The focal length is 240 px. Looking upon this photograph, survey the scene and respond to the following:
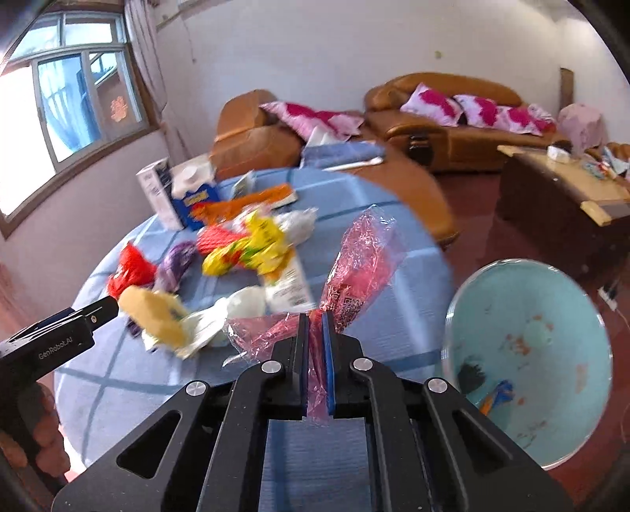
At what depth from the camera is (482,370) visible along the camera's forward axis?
0.968 ft

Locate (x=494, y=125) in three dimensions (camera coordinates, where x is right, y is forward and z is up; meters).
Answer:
(1.644, 1.476, 1.200)

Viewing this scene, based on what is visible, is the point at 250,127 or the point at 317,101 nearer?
the point at 250,127

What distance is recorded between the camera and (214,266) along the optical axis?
0.25m

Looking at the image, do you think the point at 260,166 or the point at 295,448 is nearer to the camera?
the point at 295,448

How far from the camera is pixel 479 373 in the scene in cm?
29.5

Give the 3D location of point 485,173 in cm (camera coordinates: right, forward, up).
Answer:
(150.2, 161.3, 74.0)

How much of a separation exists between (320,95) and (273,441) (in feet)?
8.60

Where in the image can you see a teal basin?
[528, 355]

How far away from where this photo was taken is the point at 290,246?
24.5 cm

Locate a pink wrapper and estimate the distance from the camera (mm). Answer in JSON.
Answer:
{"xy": [354, 268], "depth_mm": 134}

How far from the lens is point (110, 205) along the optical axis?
4.166ft

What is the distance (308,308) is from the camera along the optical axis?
20.7 cm

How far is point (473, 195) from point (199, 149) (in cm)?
267.3

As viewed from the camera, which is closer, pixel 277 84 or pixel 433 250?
pixel 433 250

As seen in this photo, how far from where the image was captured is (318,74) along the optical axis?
1.92m

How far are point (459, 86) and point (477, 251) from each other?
6.146 ft

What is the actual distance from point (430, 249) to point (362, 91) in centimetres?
250.3

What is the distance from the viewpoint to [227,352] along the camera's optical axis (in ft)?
0.62
